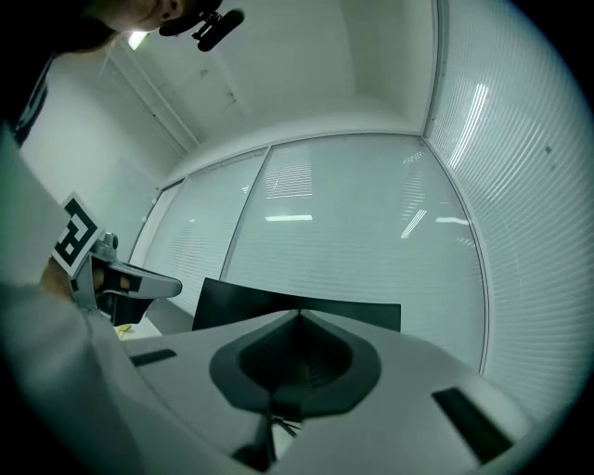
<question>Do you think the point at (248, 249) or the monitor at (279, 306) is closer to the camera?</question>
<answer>The monitor at (279, 306)</answer>
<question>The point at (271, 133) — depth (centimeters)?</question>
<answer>120.4cm</answer>
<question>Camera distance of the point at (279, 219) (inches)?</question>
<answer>28.0in</answer>
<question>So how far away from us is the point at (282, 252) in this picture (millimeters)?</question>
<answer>626mm</answer>
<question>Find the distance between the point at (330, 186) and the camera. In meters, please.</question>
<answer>0.716m</answer>
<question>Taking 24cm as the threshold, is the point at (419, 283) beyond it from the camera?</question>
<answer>Yep</answer>
